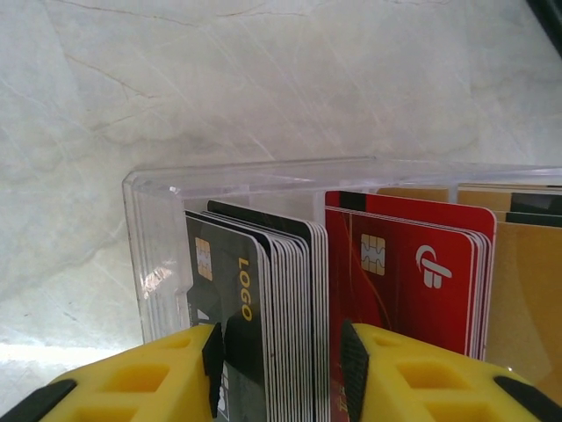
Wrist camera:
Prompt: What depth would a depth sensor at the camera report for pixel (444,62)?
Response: approx. 14 centimetres

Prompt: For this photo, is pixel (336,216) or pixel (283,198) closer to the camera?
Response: pixel (336,216)

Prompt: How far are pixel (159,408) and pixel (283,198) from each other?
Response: approx. 9 centimetres

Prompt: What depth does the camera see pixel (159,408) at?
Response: approx. 6 centimetres

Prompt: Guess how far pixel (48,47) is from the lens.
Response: approx. 11 centimetres

